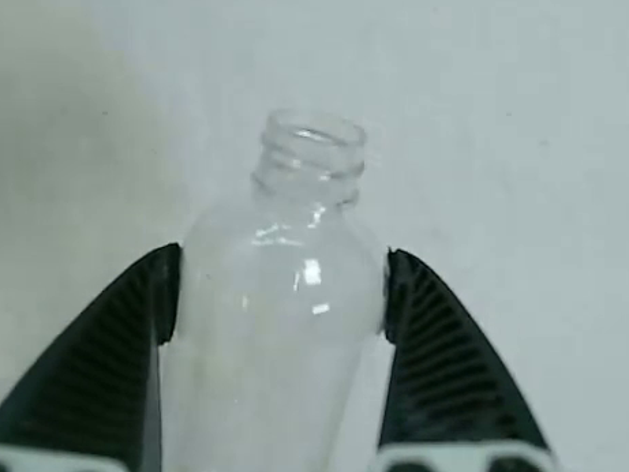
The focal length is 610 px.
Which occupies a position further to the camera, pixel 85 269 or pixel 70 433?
pixel 85 269

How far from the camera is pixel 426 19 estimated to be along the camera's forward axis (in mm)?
228

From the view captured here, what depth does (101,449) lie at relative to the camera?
8.4 cm

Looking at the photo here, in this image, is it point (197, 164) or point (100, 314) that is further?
point (197, 164)

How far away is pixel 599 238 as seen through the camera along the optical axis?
25.7 centimetres

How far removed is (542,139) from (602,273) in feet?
0.202

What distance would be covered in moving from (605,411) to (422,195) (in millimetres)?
121

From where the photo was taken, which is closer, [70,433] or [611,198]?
[70,433]

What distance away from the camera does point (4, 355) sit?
212 millimetres

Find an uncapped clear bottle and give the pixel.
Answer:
(279, 328)

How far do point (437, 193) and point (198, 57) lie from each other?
104mm

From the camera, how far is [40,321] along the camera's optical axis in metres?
0.213

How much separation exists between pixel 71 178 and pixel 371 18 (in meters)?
0.122

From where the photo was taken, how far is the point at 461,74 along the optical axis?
234 millimetres

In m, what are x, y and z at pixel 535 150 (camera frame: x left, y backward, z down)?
(-0.088, -0.247, -0.034)

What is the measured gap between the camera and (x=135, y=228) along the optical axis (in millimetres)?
216

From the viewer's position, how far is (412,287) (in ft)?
0.408

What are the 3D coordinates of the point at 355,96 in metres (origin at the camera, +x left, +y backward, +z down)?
(-0.015, -0.225, -0.052)
